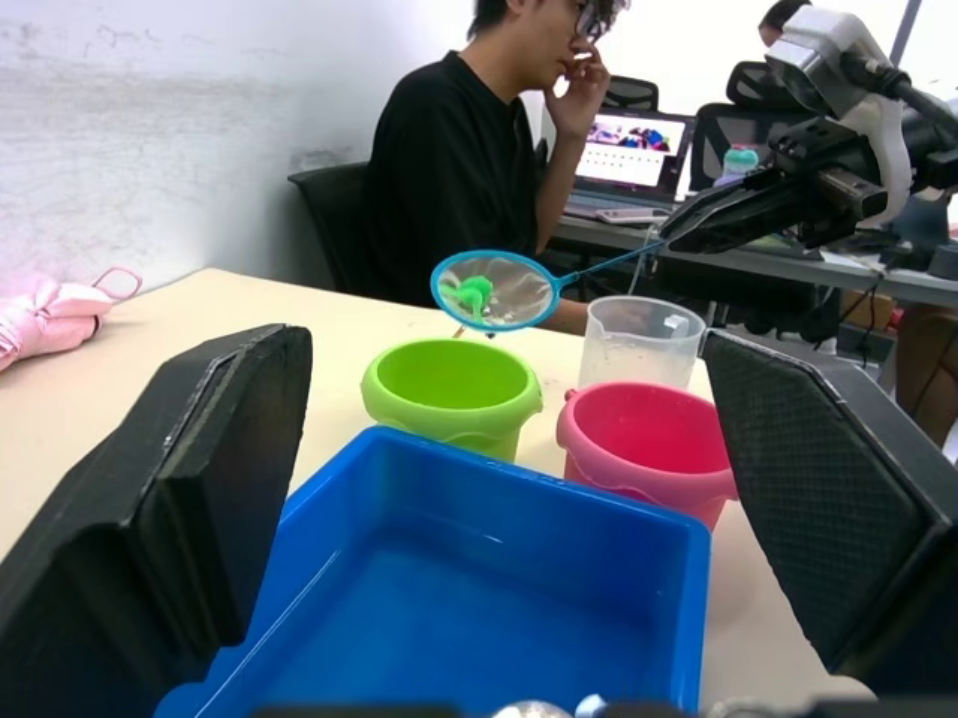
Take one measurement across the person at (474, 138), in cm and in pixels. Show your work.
Real size: about 32.7 cm
Edges: (385, 107), (575, 174)
Size in the image = sqrt((575 - 385)^2 + (174 - 107)^2) = 201 px
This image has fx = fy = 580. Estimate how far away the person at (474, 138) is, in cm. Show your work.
Distance from the camera = focal length * real size / size in the image = 580 * 32.7 / 201 = 94.4 cm
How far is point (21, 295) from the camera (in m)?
0.536
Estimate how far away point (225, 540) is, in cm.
6.4
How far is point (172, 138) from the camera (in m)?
0.729
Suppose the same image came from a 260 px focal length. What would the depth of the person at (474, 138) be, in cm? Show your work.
Distance from the camera = focal length * real size / size in the image = 260 * 32.7 / 201 = 42.3 cm
